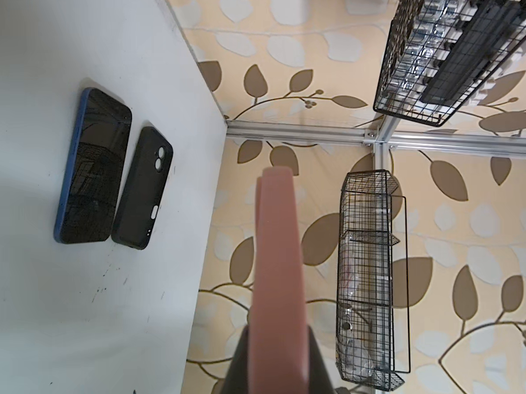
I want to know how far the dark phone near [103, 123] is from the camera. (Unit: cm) 32.0 centimeters
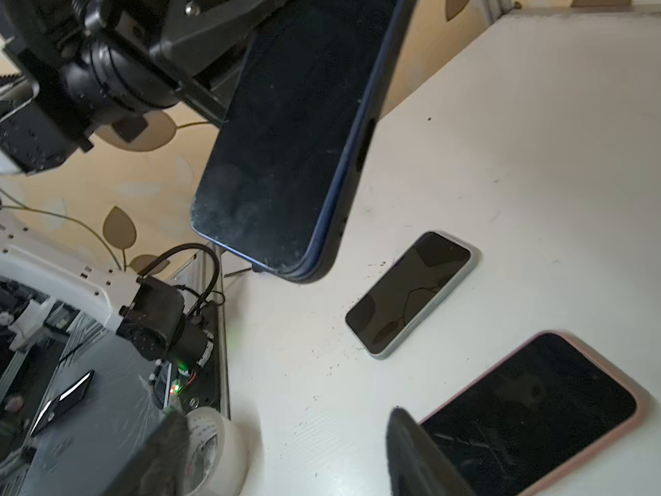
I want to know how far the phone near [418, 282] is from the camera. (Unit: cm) 37.9 centimeters
